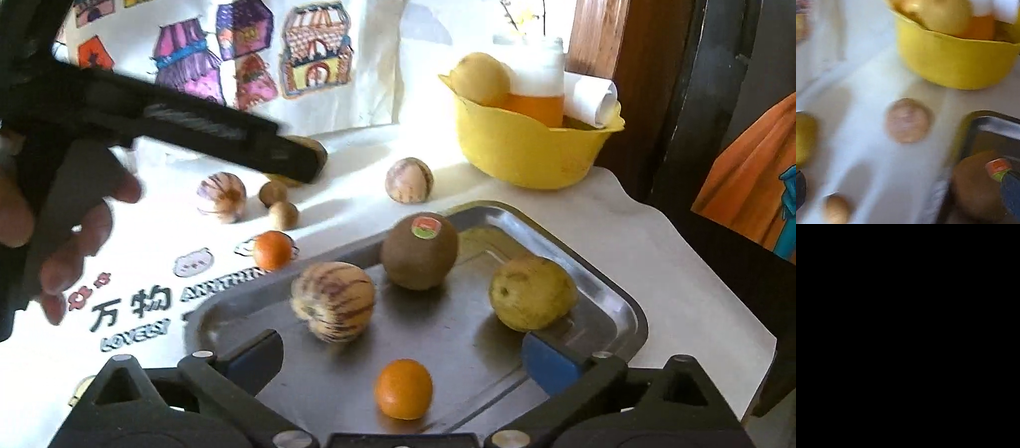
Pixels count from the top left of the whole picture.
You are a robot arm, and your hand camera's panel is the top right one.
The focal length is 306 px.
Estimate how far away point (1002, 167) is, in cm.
24.2
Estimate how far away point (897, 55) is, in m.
0.455
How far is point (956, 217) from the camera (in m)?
0.255
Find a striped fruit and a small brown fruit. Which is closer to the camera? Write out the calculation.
Striped fruit: pixel (908, 120), depth ≈ 30.4 cm
Small brown fruit: pixel (837, 209), depth ≈ 22.9 cm
Comparison: 22.9 < 30.4
Closer to the camera: small brown fruit
